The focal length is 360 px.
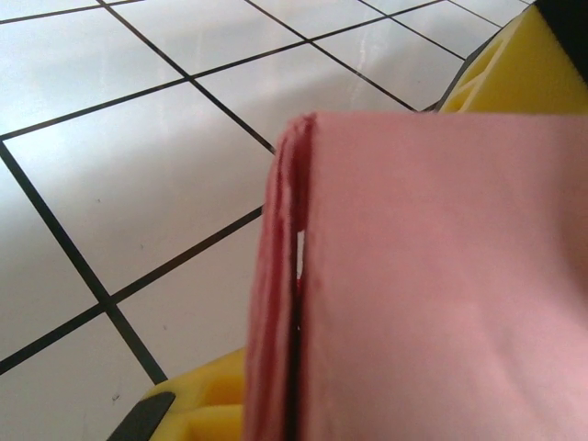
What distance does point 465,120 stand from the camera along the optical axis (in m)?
0.08

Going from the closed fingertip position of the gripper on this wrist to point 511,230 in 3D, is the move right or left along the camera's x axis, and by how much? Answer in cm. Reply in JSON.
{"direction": "right", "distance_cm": 4.2}

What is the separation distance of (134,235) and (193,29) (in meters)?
0.17

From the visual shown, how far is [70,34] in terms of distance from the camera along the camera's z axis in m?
0.22

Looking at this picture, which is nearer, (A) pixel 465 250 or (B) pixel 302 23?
(A) pixel 465 250

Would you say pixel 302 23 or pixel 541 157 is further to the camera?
pixel 302 23

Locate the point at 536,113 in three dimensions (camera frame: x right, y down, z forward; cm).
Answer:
(5.2, -2.3, 7.7)

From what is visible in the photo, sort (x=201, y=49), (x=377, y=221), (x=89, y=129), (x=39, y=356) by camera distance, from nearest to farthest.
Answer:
(x=377, y=221)
(x=39, y=356)
(x=89, y=129)
(x=201, y=49)

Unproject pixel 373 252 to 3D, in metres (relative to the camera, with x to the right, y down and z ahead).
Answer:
(0.014, 0.005, 0.065)

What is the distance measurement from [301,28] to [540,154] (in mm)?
240

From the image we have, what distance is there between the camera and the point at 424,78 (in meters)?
0.26

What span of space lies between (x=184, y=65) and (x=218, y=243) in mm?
131

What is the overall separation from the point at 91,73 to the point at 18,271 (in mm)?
125

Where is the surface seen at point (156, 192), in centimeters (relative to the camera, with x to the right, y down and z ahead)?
(-5.8, -1.3, 15.6)

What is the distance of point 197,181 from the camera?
163mm

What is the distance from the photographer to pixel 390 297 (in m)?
0.06

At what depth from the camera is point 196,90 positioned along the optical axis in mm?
204

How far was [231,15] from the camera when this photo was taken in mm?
267

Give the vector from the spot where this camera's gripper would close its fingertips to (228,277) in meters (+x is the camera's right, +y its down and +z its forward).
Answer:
(-0.026, -0.013, 0.043)

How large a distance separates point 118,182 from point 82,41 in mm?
120

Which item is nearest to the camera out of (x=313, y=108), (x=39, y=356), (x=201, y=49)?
(x=39, y=356)

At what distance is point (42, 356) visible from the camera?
0.362 ft

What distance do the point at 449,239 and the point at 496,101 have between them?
0.109 feet

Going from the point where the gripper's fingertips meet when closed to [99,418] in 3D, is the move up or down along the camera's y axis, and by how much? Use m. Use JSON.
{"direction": "down", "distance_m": 0.022}

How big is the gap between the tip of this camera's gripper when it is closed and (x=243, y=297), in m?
0.04

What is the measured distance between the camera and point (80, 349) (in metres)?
0.11

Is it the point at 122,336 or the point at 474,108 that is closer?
the point at 474,108
